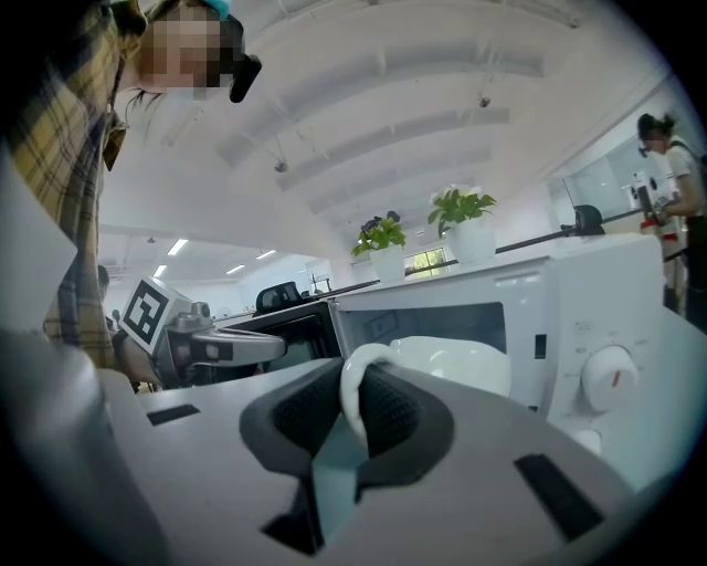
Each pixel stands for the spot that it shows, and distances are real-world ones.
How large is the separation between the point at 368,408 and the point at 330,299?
0.267 meters

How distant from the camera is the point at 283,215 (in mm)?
3828

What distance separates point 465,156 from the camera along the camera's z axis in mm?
3229

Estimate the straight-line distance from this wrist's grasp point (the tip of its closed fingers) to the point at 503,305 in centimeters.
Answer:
14.1

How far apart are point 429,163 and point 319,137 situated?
2.766 meters

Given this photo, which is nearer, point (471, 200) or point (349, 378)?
point (349, 378)

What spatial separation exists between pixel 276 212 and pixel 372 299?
4180 millimetres

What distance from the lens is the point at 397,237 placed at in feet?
1.159

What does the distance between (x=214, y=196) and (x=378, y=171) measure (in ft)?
11.718

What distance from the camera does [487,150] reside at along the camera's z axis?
2.958 m

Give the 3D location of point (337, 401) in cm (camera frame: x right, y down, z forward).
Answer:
(-1.1, 7.8, 9.2)

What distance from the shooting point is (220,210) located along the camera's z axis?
2257mm

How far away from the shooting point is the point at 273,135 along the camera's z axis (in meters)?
2.028

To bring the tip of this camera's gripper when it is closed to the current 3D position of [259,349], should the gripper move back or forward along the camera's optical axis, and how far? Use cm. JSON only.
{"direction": "forward", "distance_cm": 5.2}

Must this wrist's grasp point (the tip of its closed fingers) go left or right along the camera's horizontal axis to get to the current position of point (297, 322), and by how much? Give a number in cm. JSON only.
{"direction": "left", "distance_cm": 10.2}

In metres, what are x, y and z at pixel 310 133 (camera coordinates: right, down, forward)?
(-0.755, -2.538, 2.314)

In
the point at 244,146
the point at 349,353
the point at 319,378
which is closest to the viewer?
the point at 319,378

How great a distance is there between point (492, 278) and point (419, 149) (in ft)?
14.629

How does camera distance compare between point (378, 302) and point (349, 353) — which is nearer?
point (378, 302)

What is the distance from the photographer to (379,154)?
126.44 inches

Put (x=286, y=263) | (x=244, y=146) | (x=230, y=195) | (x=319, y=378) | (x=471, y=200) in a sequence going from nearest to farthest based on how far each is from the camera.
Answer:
1. (x=319, y=378)
2. (x=471, y=200)
3. (x=244, y=146)
4. (x=230, y=195)
5. (x=286, y=263)

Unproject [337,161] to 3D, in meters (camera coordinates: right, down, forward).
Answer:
(-0.369, -2.566, 3.220)

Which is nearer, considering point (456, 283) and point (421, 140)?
point (456, 283)

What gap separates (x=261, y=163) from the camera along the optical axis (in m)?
2.561

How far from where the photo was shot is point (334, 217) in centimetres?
522.9

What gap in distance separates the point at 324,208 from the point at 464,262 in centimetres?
508.2

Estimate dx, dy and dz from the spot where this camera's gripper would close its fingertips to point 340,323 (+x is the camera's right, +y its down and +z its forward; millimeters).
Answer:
(-21, 40, 233)
